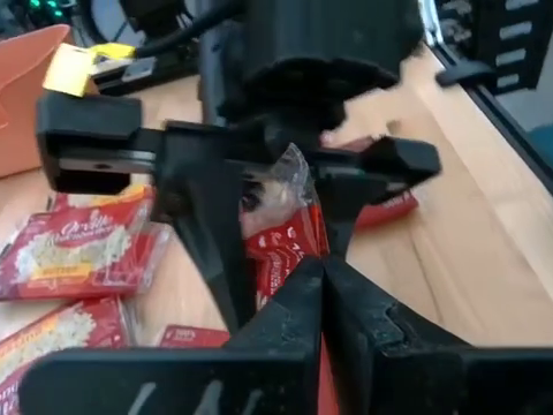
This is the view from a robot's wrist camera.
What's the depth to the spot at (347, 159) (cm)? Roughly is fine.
18
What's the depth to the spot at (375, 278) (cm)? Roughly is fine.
27
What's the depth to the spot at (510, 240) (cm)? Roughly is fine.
26
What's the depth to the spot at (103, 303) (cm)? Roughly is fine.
31
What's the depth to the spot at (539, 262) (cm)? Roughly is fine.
24
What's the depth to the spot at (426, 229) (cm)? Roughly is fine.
29
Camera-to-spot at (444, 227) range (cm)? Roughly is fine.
28
